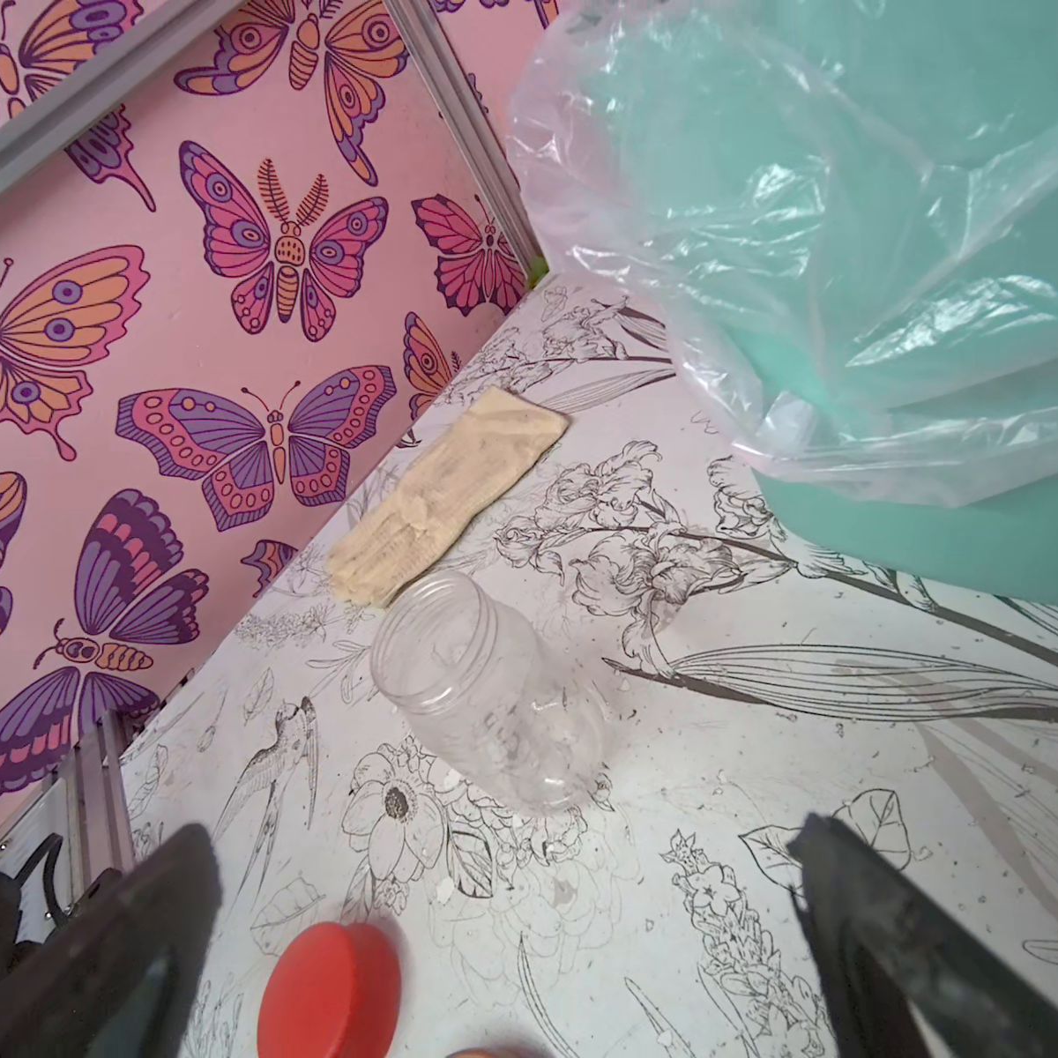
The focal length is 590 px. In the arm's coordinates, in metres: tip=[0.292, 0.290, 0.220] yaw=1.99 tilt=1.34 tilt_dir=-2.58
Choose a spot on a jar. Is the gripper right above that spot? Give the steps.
Jar: at (499, 707)
Going straight down, the gripper lands: below the image
Offset right in the image ~ -0.069 m
Offset up in the image ~ 0.105 m
Image right, in the arm's axes = (cos(yaw), sin(yaw)) = (cos(1.99), sin(1.99)) = (-0.407, 0.913)
Image up, in the arm's axes = (-sin(yaw), cos(yaw)) = (-0.913, -0.407)
Move = offset right * image right + offset up * image up = -0.069 * (-0.407, 0.913) + 0.105 * (-0.913, -0.407) = (-0.068, -0.106) m
Goal = tip + move = (0.292, 0.290) + (-0.068, -0.106) = (0.224, 0.184) m
Length of the move = sqrt((-0.068)**2 + (-0.106)**2) = 0.126 m
Lined up (within 0.02 m)? 0.126 >= 0.02, so no
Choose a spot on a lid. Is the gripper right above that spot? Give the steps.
Lid: at (335, 986)
Going straight down, the gripper lands: below the image
Offset right in the image ~ -0.203 m
Offset up in the image ~ 0.038 m
Image right, in the arm's axes = (cos(yaw), sin(yaw)) = (cos(1.99), sin(1.99)) = (-0.407, 0.913)
Image up, in the arm's axes = (-sin(yaw), cos(yaw)) = (-0.913, -0.407)
Move = offset right * image right + offset up * image up = -0.203 * (-0.407, 0.913) + 0.038 * (-0.913, -0.407) = (0.048, -0.201) m
Goal = tip + move = (0.292, 0.290) + (0.048, -0.201) = (0.340, 0.089) m
Length of the move = sqrt(0.048**2 + (-0.201)**2) = 0.207 m
Lined up (within 0.02 m)? 0.207 >= 0.02, so no
